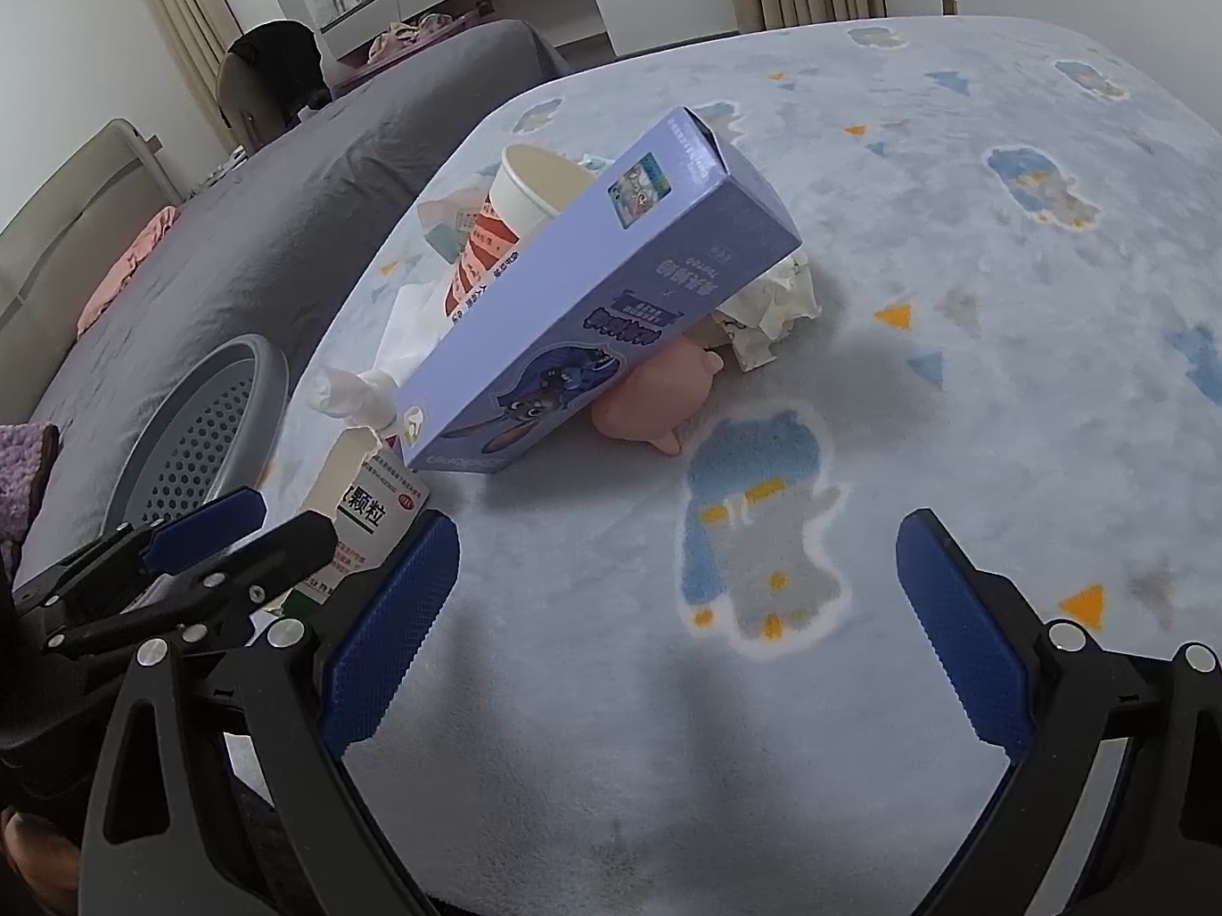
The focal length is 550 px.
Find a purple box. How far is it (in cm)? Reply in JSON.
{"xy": [676, 226], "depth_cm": 12.6}
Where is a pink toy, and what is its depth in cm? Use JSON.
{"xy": [667, 387], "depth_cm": 17.8}
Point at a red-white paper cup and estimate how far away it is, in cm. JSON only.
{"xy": [538, 182], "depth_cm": 17.6}
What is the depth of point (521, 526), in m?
0.191
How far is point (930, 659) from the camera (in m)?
0.126
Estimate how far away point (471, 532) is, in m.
0.194
